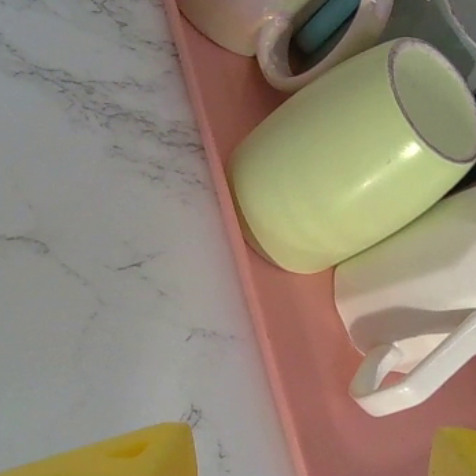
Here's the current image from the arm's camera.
Please say whether the lime mug at <346, 165> appears left or right of the white mug at <462, 281> in the photo.
=> left
Does the hand show up to the left of the grey mug at <457, 21> in the frame? (yes/no)
=> Yes.
So the gripper's too far from the grey mug at <457, 21> — which way should it move in the image, up or down?
=> up
To head to the grey mug at <457, 21>, should the lime mug at <346, 165> move down or up in the image?
=> up
Within the camera frame, is the white mug at <462, 281> situated up or down from the lime mug at <346, 165>?
=> down
